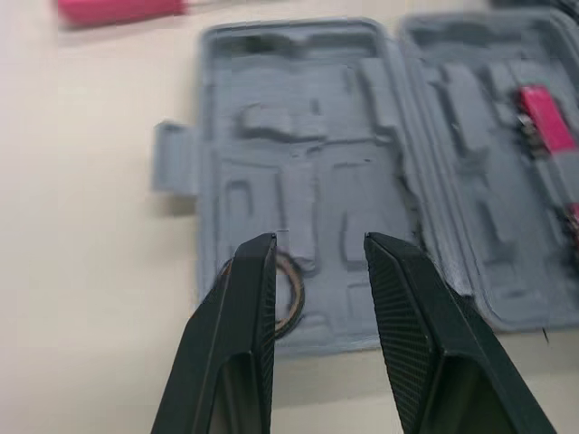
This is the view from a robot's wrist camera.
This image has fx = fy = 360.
Which is closer to the camera if you compare pixel column 427, row 208 and pixel column 95, row 23?
Answer:
pixel column 427, row 208
From this vantage point, how far off is pixel column 348, row 283, in mm? Just the number.
Answer:
170
I'm wondering how far pixel column 519, row 316 is from pixel column 553, row 271. (in mm) Just the number.
Answer:
34
depth of pixel column 519, row 316
(in mm) Just the number.
Answer:
164
How far is pixel column 489, row 334 from me, looking through this camera, in mm? Just the number.
Answer:
60
What's the z-distance of pixel column 553, row 271 from the camera, in mm? Just the number.
Answer:
176
Give me the depth of pixel column 289, row 152. (in mm) Just the number.
Answer:
194
How distant is pixel column 95, row 23 from pixel column 427, row 208, in mm? Just the number.
Answer:
246
